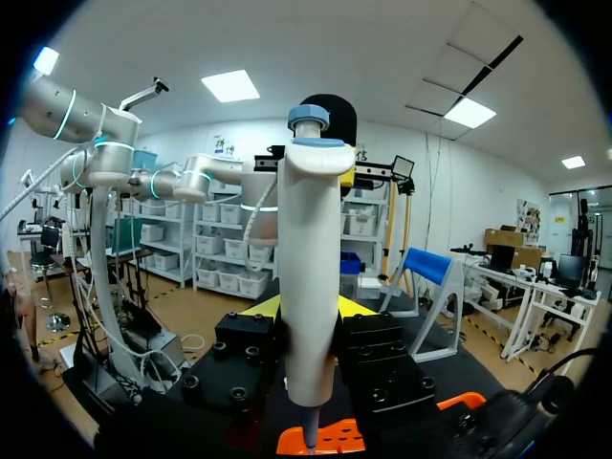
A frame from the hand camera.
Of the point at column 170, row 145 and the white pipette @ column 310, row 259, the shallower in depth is the white pipette @ column 310, row 259.
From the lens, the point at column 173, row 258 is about 2.6 m away.
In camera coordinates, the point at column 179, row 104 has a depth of 2.1 m.
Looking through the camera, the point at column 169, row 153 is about 2.9 m away.
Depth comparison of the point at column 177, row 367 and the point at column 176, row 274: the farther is the point at column 176, row 274.
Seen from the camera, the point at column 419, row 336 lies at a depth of 0.4 m.
